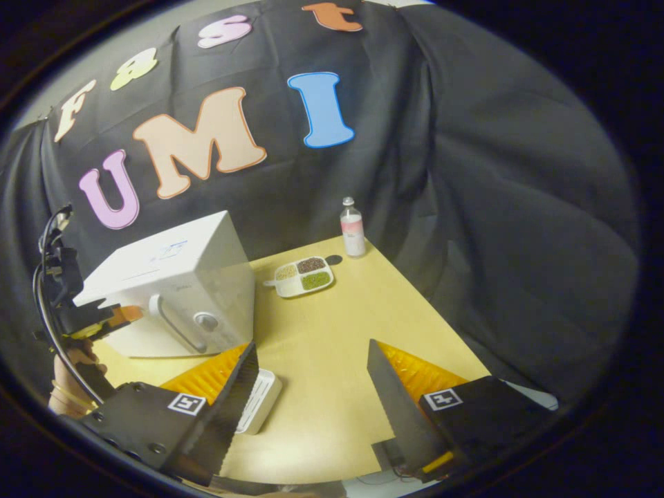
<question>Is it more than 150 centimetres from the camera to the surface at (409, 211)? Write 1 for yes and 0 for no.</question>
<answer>0</answer>
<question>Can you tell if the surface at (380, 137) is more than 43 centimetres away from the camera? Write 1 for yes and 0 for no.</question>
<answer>1</answer>
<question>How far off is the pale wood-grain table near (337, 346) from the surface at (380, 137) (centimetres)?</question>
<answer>approx. 69.1 centimetres</answer>
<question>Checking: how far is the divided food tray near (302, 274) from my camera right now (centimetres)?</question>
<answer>approx. 61.6 centimetres</answer>
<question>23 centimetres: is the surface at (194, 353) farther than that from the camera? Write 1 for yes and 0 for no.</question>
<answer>1</answer>
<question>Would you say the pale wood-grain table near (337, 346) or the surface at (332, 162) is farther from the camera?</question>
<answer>the surface at (332, 162)</answer>
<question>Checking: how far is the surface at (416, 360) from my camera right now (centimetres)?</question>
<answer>approx. 10.7 centimetres</answer>
